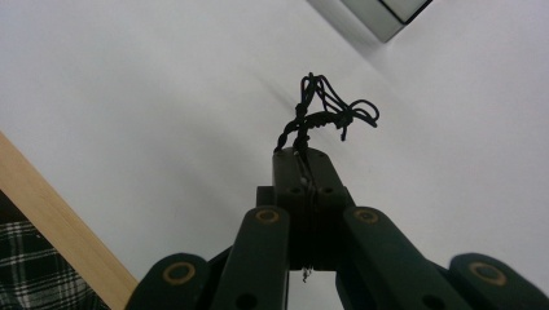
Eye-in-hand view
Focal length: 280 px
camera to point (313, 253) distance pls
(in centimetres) around 8.2 centimetres
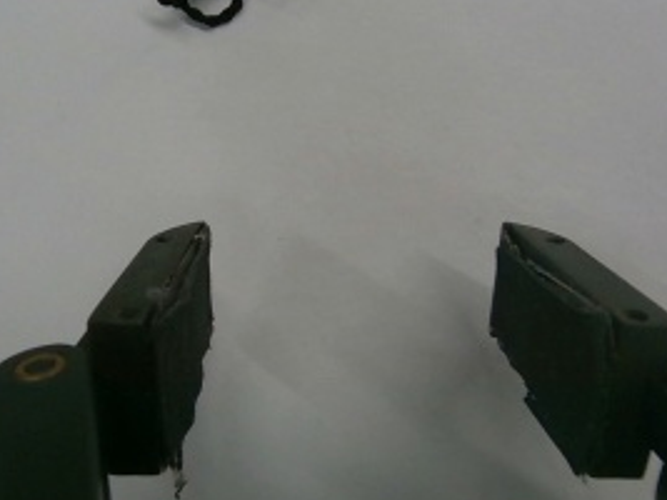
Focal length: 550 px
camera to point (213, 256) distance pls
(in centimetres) around 12.4 centimetres
